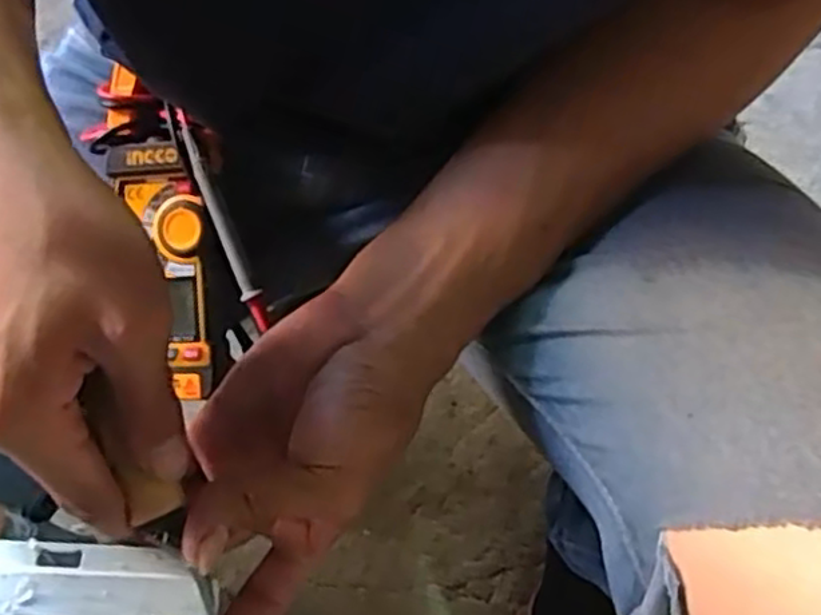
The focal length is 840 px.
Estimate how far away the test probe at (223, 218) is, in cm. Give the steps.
Edge pixels: (169, 105), (267, 331)
True span ≈ 12.3 cm
Apparent span = √((267 - 169)² + (331 - 105)²) = 246 px
Depth = focal length × true span / apparent span = 840 × 12.3 / 246 = 42.0 cm
